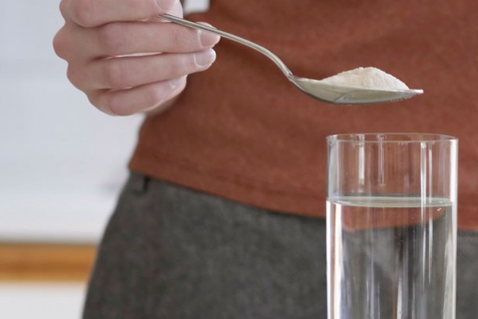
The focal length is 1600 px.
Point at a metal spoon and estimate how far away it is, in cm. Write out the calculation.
Location: (312, 84)
Edges: (159, 17), (411, 97)
Span in the image = sqrt((411 - 159)^2 + (97 - 17)^2) = 264 px
Real span: about 12.6 cm
Depth = focal length * real span / span in the image = 1600 * 12.6 / 264 = 76.4 cm
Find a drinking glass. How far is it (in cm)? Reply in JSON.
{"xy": [389, 290], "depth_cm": 72.1}
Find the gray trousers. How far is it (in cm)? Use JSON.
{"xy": [277, 290], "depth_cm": 99.7}
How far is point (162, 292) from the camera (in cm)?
101.6
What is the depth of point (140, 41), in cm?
80.4
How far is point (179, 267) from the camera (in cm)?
101.1
